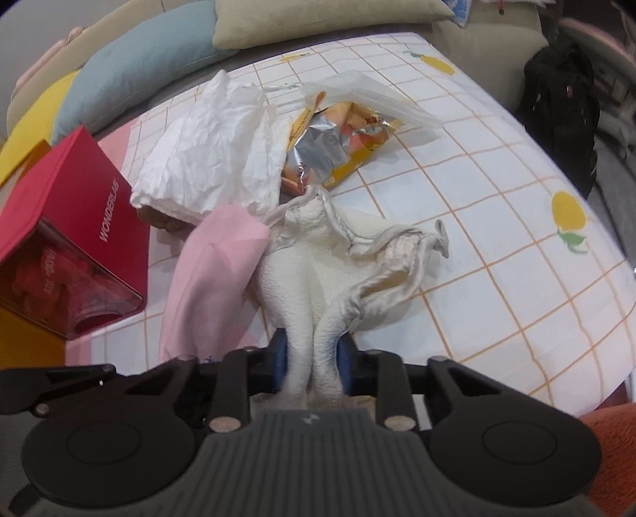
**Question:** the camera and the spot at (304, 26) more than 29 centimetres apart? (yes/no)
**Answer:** Yes

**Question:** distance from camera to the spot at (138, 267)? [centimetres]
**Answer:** It's roughly 21.2 centimetres from the lens.

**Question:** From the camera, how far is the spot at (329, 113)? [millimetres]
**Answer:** I'd estimate 193 millimetres.

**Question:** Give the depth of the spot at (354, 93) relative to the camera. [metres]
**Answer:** About 0.191 metres from the camera.

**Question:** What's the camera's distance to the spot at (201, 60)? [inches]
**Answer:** Depth: 16.2 inches.

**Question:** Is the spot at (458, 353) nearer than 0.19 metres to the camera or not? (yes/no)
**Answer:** Yes

